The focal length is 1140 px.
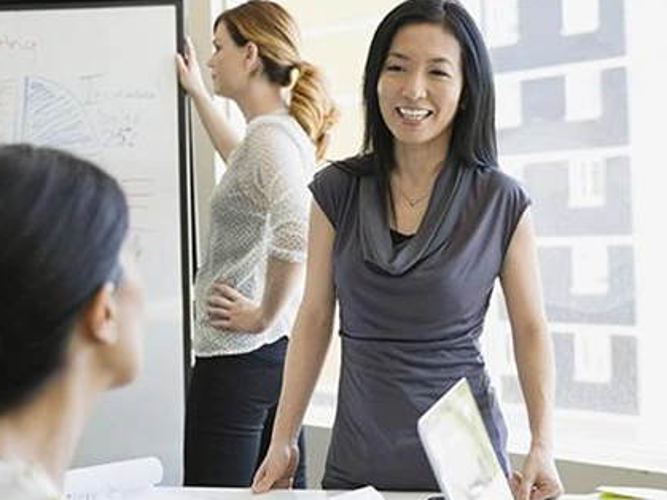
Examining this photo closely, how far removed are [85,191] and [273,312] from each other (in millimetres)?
1597

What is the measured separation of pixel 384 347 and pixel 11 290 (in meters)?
1.08

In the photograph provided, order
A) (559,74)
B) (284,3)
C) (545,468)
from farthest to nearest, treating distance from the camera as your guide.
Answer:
(284,3), (559,74), (545,468)

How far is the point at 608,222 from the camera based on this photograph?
2973 millimetres

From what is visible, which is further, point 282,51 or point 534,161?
point 534,161

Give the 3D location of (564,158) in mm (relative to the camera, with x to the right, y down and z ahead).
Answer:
(627, -249, 3084)

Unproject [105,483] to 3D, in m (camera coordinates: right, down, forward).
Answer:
(-0.35, 0.35, 1.74)

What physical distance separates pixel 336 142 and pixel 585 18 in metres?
1.03

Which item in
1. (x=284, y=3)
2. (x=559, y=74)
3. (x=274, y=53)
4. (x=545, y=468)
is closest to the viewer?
(x=545, y=468)

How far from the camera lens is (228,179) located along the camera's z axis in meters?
2.50

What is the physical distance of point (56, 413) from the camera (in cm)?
86

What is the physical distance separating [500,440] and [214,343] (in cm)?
83

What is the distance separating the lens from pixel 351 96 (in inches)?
147

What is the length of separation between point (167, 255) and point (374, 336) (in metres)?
1.19

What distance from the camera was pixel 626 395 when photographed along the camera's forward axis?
2.95 meters

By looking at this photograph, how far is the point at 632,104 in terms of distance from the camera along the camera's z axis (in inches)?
115

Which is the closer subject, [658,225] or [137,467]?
[137,467]

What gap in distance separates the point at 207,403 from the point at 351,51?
1663 millimetres

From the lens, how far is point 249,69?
102 inches

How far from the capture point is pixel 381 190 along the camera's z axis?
192 centimetres

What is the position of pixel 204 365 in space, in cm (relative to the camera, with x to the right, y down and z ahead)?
(-28, 25, 249)

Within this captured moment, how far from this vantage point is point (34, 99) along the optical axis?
301cm

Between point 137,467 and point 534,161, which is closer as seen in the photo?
point 137,467
